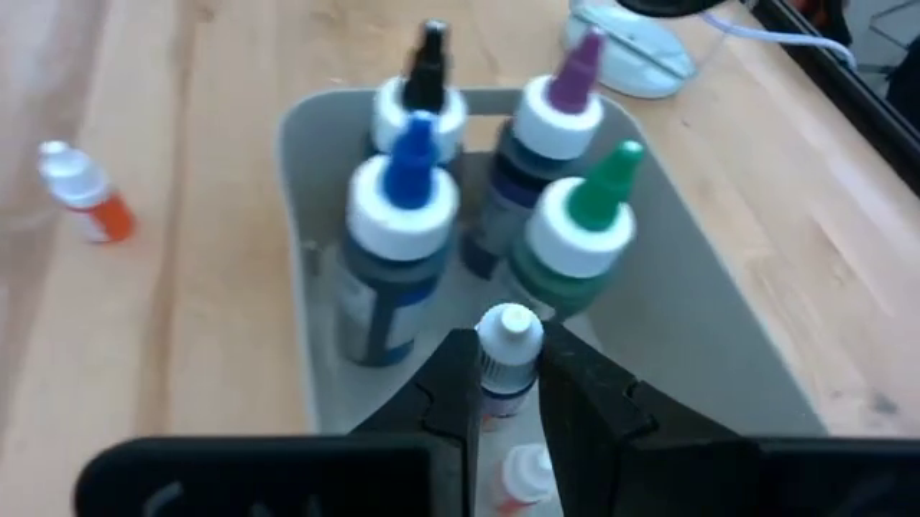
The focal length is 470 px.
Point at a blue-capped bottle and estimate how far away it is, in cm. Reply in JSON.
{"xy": [404, 193], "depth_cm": 11.6}
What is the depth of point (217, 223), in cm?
21.8
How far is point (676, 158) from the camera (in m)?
0.313
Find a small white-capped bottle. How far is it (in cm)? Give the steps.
Position in the image: (78, 184)
Opposite edges: (45, 143), (123, 239)
Size in the image = √((123 − 45)² + (239 − 143)²) = 124 px
Physical size ≈ 4.8 cm
Distance from the camera = focal length × physical size ÷ size in the image = 470 × 4.8 ÷ 124 = 18.2 cm
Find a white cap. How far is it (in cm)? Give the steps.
Position in the image: (580, 252)
Opposite edges: (537, 206), (619, 255)
Size in the image = √((619 − 537)² + (255 − 206)²) = 96 px
Physical size ≈ 2.7 cm
Distance from the camera = focal length × physical size ÷ size in the image = 470 × 2.7 ÷ 96 = 13.2 cm
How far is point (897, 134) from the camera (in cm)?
35.6
